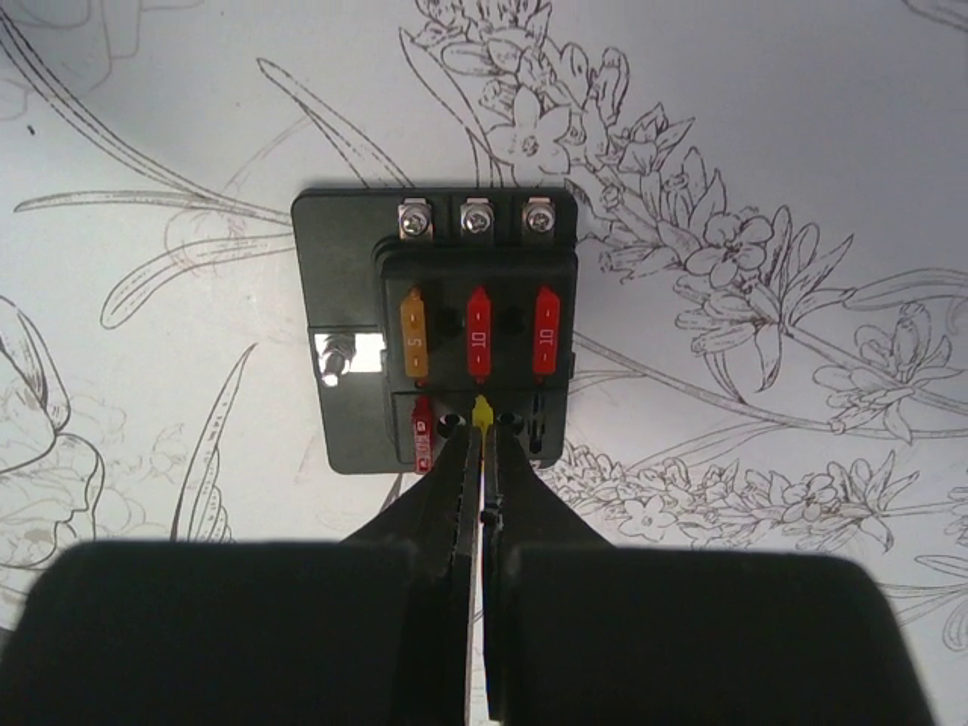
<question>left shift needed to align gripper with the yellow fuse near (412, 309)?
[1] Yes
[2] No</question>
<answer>1</answer>
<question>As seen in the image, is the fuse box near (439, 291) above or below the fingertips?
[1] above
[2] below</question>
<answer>1</answer>
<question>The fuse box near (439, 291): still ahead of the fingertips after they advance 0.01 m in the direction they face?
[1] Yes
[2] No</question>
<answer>1</answer>
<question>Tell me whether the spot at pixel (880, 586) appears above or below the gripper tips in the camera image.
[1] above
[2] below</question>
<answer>2</answer>
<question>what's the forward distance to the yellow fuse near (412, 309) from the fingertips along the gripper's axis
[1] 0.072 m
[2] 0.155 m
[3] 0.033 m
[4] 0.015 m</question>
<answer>4</answer>
